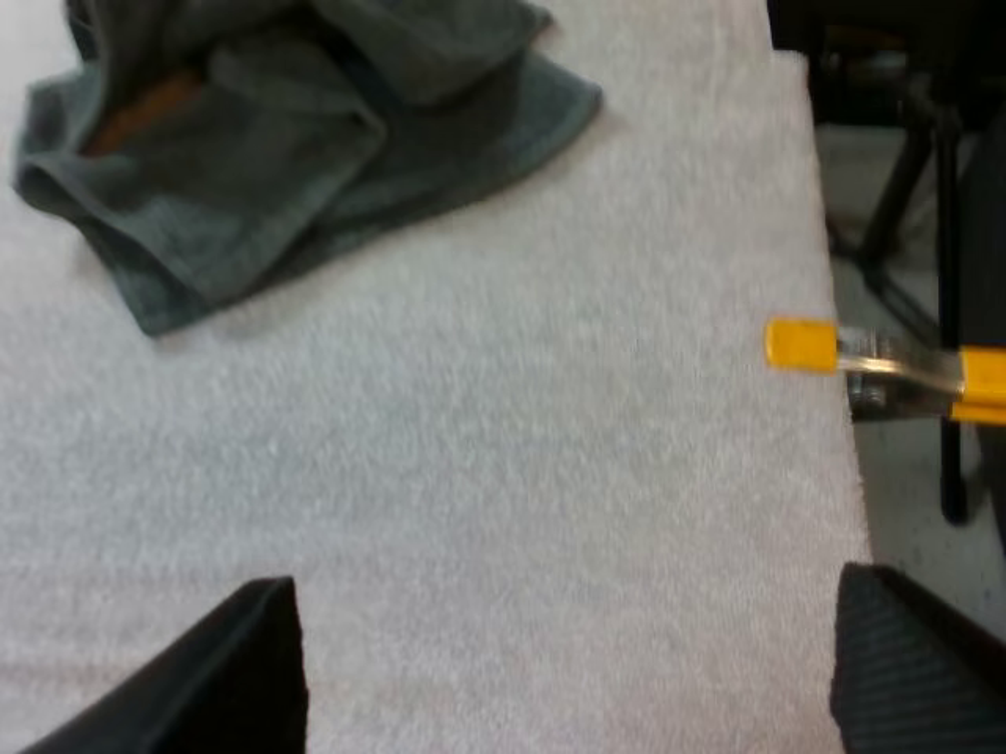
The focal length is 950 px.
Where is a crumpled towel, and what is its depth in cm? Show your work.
Pixel: (269, 142)
Edges: (16, 168), (539, 168)
Apparent size = 539 - 16 = 523 px
Actual size ≈ 25.3 cm
Distance from the camera = focal length · actual size / apparent size = 950 · 25.3 / 523 = 46.0 cm
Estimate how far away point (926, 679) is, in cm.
9.0
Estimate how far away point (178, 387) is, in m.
0.45
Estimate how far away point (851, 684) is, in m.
0.11
